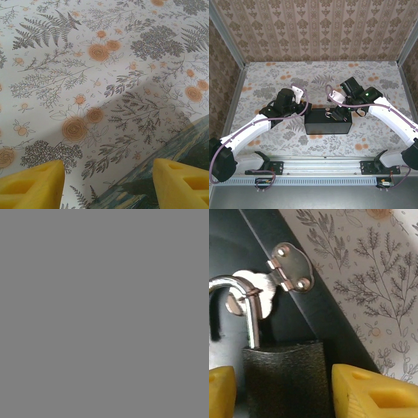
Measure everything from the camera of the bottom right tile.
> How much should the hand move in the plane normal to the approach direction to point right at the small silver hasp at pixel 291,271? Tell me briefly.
I'd say 0.004 m right and 0.033 m up.
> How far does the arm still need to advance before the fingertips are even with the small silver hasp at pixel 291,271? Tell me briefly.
Around 0.025 m forward.
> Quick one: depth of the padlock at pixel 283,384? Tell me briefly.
About 0.089 m.
